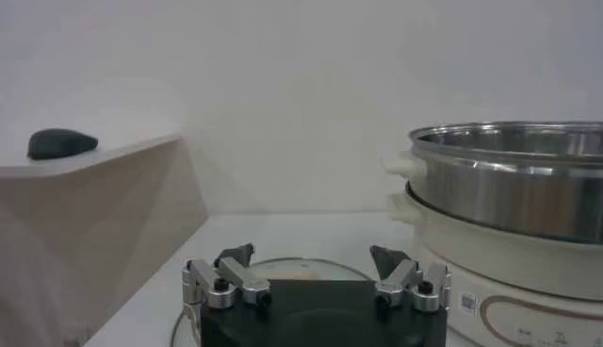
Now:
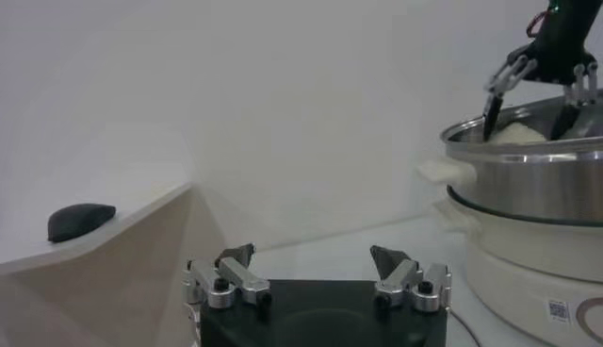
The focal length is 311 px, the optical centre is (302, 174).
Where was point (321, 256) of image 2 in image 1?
[286, 226]
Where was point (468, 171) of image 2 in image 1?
[421, 166]
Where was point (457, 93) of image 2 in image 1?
[445, 100]
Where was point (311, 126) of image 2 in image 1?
[301, 103]
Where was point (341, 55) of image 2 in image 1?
[343, 40]
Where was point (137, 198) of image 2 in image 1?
[122, 138]
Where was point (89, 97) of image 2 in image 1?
[92, 30]
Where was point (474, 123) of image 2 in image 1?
[445, 129]
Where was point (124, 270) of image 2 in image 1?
[100, 205]
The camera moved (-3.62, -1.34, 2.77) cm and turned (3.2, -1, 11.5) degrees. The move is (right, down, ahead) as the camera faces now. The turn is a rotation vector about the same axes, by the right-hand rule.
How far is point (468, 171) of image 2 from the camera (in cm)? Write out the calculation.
Same point in image 1: (421, 166)
Lens distortion: small
With the camera's turn undone = (421, 166) rotated by (-3.2, 1, -11.5) degrees = (425, 159)
Parallax in x = 425 - 468 = -43 px
Pixels from centre = 425 - 302 = 123 px
Depth = (focal length * move right - pixels from centre * move ahead) / parallax = (311 * (-3.62) - 123 * 2.77) / (-43) = (-1125.82 - 340.71) / (-43) = -1466.53 / (-43) = 34.1 cm
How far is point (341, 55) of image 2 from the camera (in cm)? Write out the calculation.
Same point in image 1: (343, 40)
Lens distortion: small
With the camera's turn undone = (343, 40) rotated by (-3.2, 1, -11.5) degrees = (322, 54)
Parallax in x = 322 - 341 = -19 px
Pixels from centre = 322 - 302 = 20 px
Depth = (focal length * move right - pixels from centre * move ahead) / parallax = (311 * (-3.62) - 20 * 2.77) / (-19) = (-1125.82 - 55.4) / (-19) = -1181.22 / (-19) = 62.2 cm
